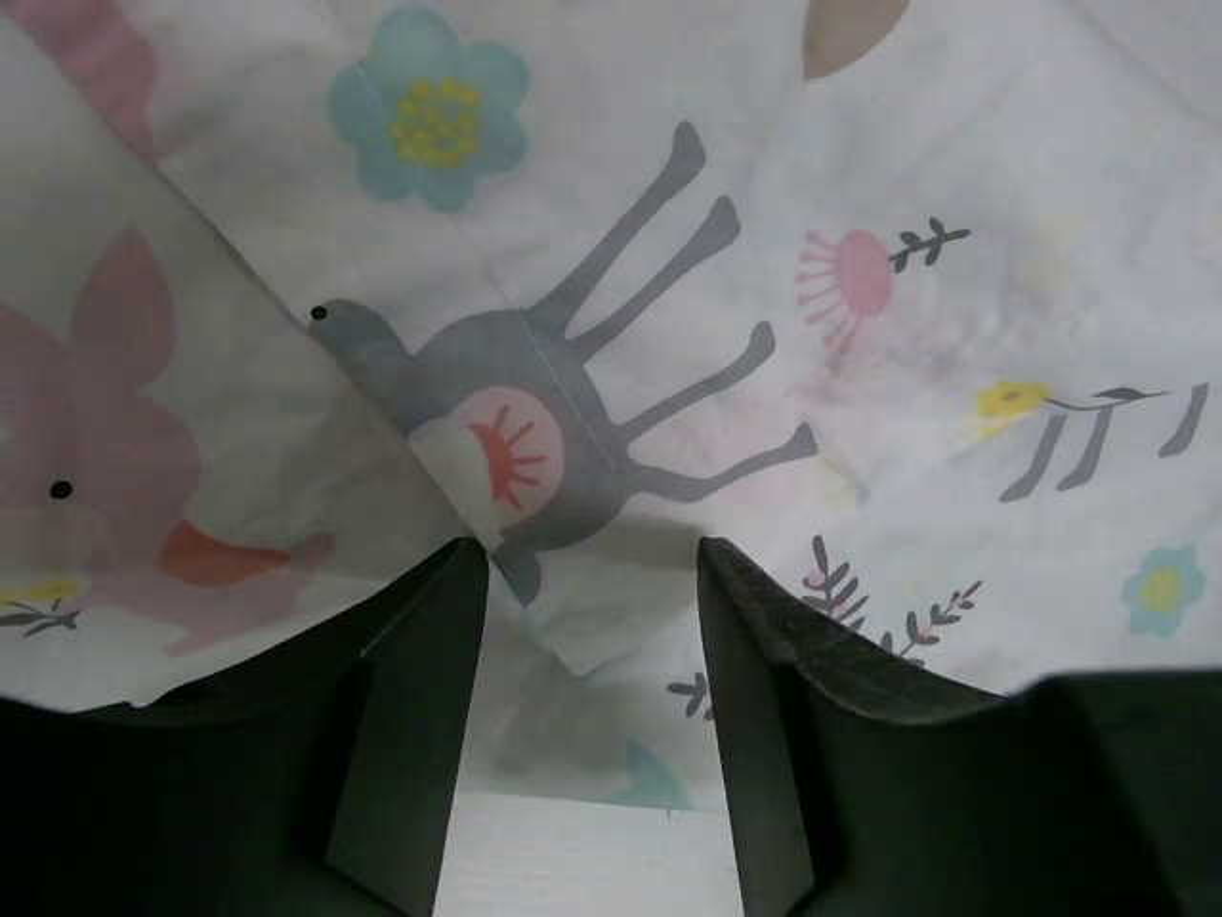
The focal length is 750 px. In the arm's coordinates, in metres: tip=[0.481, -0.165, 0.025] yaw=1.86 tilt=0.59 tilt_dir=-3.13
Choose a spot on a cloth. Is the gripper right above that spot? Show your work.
Cloth: at (829, 285)
Where the gripper would land: (586, 549)
Gap right in the picture ≈ 0.046 m
Gap up in the picture ≈ 0.051 m
Picture right, in the arm's axes = (cos(yaw), sin(yaw)) = (cos(1.86), sin(1.86)) = (-0.285, 0.958)
Picture up, in the arm's axes = (-sin(yaw), cos(yaw)) = (-0.958, -0.285)
Move = gap right × picture right + gap up × picture up = 0.046 × (-0.285, 0.958) + 0.051 × (-0.958, -0.285) = (-0.062, 0.030) m
New position = tip + move = (0.481, -0.165) + (-0.062, 0.030) = (0.419, -0.135) m
Length of the move = √((-0.062)² + 0.030²) = 0.069 m
Lined up (within 0.02 m)? 0.069 ≥ 0.02, so no
